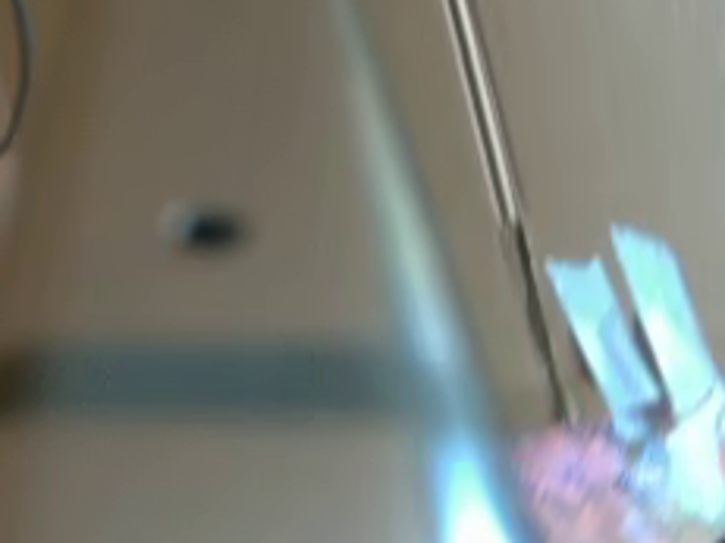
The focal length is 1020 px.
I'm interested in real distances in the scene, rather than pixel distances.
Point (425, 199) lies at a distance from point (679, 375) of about 32.5 centimetres.
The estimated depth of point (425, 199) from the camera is 102.9 centimetres.
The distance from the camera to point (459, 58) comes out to 100.3 centimetres.
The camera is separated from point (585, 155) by 103.7 centimetres.
